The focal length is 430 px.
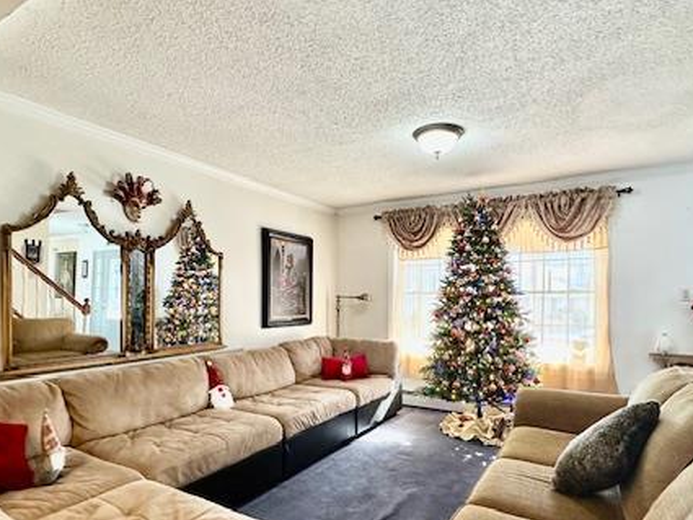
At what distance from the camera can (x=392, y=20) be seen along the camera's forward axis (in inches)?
78.0

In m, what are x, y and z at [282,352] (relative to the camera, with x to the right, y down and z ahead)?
(-0.62, 0.93, 4.18)

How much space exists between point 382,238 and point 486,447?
9.03ft

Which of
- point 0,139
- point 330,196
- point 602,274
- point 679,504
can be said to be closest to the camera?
point 679,504

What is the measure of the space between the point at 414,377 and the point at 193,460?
10.8 feet

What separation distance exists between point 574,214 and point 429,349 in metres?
1.96

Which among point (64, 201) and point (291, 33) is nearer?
point (291, 33)

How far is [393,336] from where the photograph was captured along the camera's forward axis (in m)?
5.17

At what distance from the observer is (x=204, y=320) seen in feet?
12.3

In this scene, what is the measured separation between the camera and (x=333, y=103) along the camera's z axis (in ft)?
9.04

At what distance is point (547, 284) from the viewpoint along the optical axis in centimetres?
444

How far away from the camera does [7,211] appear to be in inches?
105

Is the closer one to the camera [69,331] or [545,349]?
[69,331]

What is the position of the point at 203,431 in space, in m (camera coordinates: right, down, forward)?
(-0.89, 1.07, 2.59)

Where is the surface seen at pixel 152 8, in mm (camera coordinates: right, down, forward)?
(-789, -1003, 1909)

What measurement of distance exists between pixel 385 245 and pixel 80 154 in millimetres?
3323

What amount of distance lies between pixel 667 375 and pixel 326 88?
2.32m

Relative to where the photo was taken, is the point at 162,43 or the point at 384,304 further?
the point at 384,304

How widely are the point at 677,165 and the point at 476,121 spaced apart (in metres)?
2.32

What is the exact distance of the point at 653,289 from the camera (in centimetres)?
401

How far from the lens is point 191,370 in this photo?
3.14 m

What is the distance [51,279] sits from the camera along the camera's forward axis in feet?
9.18

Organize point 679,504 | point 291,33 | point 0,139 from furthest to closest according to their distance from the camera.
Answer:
point 0,139 → point 291,33 → point 679,504
